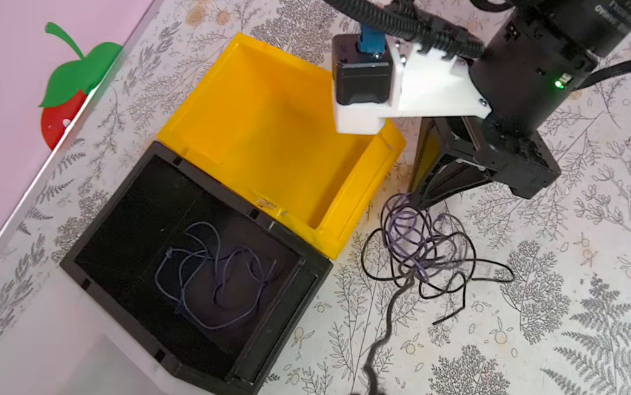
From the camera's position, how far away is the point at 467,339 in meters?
0.312

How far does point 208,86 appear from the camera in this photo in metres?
0.376

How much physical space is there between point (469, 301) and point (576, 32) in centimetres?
21.5

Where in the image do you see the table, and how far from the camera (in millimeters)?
(624, 304), 282 millimeters

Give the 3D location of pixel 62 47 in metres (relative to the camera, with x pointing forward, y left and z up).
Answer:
(0.501, 0.282, 0.162)

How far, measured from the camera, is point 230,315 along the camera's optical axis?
0.380 metres

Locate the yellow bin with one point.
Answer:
(357, 198)

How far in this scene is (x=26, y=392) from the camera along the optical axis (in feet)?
1.314

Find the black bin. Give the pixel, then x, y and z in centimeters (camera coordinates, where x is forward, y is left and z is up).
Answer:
(195, 274), at (40.5, 10.9, -6.6)

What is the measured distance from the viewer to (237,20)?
49.6cm

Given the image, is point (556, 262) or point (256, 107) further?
point (256, 107)

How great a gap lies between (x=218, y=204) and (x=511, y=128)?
29.0 cm

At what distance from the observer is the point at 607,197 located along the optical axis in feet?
1.002

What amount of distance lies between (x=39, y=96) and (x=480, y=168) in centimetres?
48.6

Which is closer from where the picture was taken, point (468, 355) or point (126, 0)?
point (468, 355)

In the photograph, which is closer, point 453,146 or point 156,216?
point 453,146

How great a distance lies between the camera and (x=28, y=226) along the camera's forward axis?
0.499m

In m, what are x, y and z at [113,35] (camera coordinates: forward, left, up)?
(0.544, 0.249, 0.192)

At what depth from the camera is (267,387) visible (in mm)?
352

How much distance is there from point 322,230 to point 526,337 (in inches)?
6.91

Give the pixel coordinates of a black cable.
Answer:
(387, 322)
